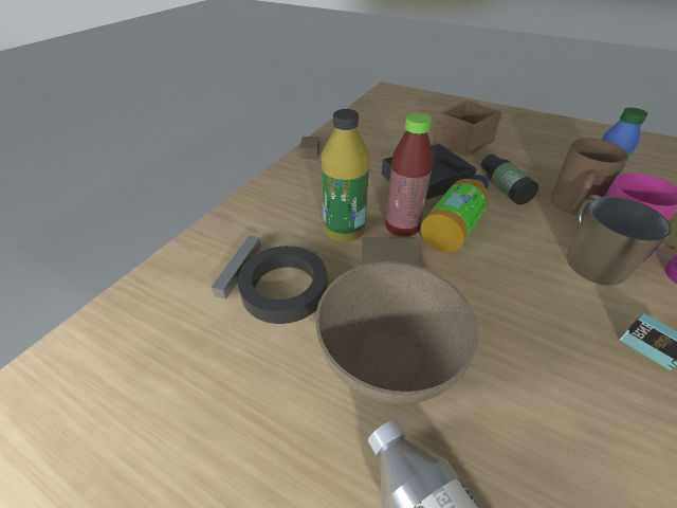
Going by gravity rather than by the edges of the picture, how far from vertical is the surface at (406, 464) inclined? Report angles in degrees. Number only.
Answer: 57
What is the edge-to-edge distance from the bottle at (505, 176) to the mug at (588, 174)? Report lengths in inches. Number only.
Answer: 1.1
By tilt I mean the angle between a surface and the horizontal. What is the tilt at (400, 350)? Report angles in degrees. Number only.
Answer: 0
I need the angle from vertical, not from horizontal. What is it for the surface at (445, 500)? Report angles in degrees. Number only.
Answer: 82
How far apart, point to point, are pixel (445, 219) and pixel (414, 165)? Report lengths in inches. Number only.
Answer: 3.3
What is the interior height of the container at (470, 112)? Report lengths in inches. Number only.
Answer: 2.1
